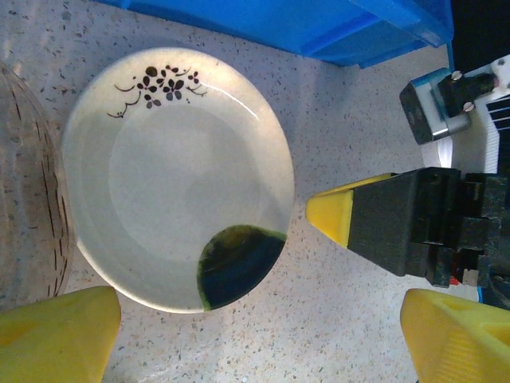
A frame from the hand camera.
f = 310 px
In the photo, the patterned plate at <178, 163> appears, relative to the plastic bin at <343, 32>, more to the left.
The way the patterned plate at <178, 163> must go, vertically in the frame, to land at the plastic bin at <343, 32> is up.
